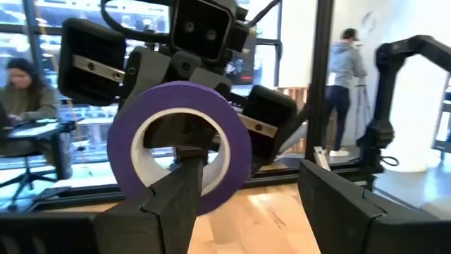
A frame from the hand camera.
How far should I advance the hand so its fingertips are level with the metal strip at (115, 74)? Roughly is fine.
Around 9 centimeters.
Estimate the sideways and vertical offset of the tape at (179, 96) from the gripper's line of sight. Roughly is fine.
Left by 3 centimeters, up by 3 centimeters.
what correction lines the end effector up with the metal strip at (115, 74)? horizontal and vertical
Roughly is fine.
Left by 10 centimeters, up by 3 centimeters.
